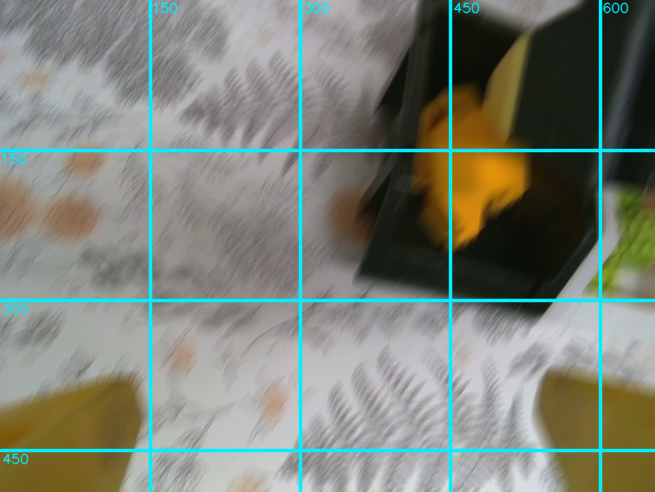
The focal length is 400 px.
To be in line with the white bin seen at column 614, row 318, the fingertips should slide 18 cm to the right.
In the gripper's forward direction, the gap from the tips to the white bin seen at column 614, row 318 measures 13 cm.
